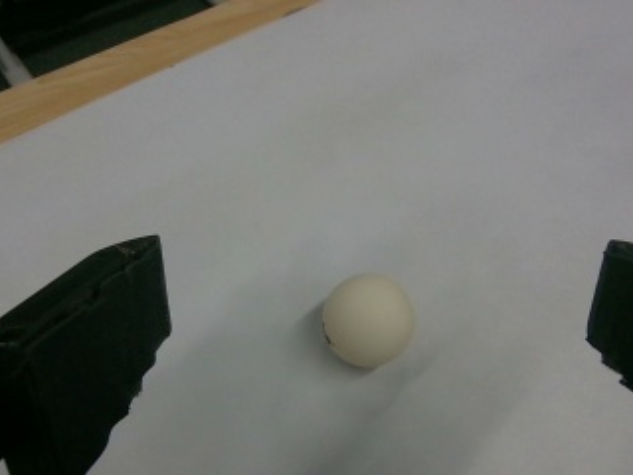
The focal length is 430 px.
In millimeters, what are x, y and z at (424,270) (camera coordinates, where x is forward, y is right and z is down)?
(225, 57, 17)

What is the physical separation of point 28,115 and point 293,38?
0.715ft

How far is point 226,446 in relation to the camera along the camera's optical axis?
179mm

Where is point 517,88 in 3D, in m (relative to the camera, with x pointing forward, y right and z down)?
(0.315, 0.152, -0.113)

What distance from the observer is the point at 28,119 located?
34.2cm

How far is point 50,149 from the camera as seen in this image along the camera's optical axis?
291 millimetres

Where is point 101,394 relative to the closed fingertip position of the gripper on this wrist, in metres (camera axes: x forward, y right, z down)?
(-0.042, -0.050, 0.018)

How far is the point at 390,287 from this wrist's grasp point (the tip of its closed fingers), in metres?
0.071

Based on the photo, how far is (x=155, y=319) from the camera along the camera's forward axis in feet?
0.272

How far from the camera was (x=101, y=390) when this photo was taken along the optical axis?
2.79 inches

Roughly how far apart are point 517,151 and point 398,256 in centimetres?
11.9

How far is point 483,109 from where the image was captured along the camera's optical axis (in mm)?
301

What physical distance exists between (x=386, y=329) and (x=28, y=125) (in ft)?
1.055

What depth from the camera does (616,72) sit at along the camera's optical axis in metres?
0.323

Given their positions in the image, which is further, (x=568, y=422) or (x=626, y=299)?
(x=568, y=422)

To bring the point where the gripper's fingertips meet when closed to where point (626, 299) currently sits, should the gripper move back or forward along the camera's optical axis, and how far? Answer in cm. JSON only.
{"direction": "back", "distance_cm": 4.4}

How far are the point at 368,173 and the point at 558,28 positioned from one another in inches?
9.76

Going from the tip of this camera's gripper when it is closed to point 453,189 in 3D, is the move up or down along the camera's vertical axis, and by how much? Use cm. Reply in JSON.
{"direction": "up", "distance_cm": 3.7}

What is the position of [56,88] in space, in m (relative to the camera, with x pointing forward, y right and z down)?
(0.364, -0.214, -0.124)

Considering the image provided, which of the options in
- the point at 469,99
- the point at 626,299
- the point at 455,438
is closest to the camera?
the point at 626,299

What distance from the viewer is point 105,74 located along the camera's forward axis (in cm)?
37.1

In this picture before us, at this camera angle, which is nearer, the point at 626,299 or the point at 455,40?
the point at 626,299

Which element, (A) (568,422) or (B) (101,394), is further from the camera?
(A) (568,422)

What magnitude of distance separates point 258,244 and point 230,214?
28mm

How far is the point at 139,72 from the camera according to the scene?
367mm

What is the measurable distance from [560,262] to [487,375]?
0.263ft

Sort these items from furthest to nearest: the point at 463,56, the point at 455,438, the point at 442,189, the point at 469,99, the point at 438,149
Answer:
1. the point at 463,56
2. the point at 469,99
3. the point at 438,149
4. the point at 442,189
5. the point at 455,438
